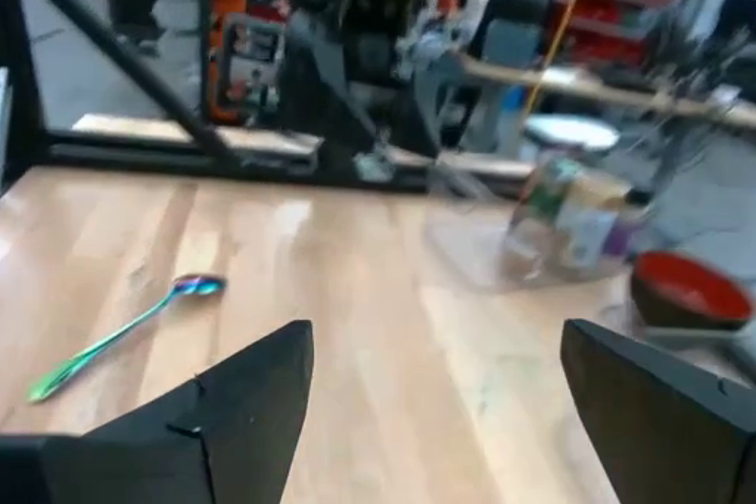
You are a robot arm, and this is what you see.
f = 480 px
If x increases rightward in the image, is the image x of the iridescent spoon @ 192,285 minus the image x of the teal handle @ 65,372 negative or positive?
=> Positive.
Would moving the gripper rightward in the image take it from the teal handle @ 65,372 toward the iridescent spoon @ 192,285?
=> Yes.
